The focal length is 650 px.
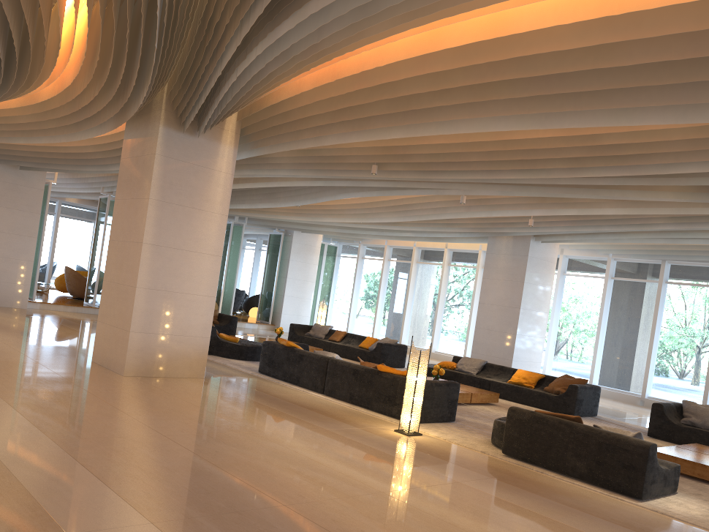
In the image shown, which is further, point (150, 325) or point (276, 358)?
point (276, 358)

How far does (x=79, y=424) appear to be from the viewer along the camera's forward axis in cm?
609

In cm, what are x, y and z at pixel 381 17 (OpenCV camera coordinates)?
(22, -196, 527)

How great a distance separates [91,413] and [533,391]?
8.09 metres

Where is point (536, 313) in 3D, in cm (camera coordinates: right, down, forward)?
(442, 115, 1559)

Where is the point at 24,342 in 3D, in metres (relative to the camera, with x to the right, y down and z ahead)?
(-5.55, 1.29, 11.04)

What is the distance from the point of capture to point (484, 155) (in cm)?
893

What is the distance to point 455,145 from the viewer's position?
9061 mm

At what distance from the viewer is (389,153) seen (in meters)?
9.81

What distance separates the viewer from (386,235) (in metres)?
20.2

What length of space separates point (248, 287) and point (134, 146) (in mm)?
19584

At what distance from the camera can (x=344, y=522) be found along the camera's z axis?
174 inches

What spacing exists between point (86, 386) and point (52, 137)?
5.93 metres

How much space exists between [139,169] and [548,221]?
803 centimetres

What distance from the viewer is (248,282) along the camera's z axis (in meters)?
29.2

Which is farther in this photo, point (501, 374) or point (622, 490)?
point (501, 374)

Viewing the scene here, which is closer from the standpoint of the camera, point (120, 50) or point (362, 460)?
point (362, 460)

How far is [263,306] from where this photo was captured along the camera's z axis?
23.0 metres

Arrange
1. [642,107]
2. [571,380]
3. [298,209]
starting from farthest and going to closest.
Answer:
1. [298,209]
2. [571,380]
3. [642,107]

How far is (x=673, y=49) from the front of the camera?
5082 mm

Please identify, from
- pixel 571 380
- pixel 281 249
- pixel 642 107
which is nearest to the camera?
pixel 642 107

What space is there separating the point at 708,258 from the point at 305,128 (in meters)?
10.0

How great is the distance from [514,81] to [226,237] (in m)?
16.3
